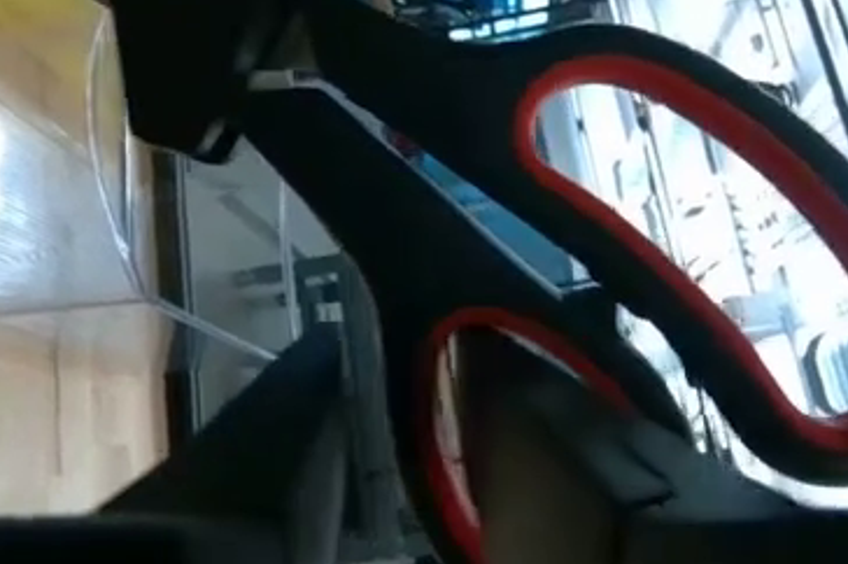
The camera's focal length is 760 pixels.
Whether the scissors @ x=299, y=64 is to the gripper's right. Nope
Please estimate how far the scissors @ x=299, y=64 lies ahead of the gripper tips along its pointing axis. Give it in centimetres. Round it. Around 2 cm forward.
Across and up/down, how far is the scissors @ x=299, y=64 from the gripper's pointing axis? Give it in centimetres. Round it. The gripper should go 2 cm left and 4 cm up.
